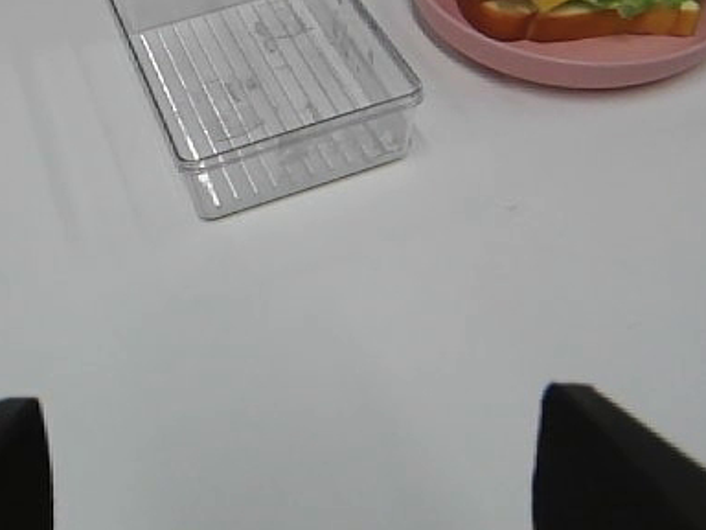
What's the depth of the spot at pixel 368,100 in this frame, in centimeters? I'd say 53.0 centimeters.
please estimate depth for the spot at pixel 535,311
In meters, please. About 0.439 meters from the camera.
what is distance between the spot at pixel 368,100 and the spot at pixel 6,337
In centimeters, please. It comes to 24.2 centimeters.
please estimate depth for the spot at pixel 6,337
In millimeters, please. Somewhere near 427 millimeters.
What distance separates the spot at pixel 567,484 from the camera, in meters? About 0.113 meters from the camera.
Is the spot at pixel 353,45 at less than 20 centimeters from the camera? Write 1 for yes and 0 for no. 0
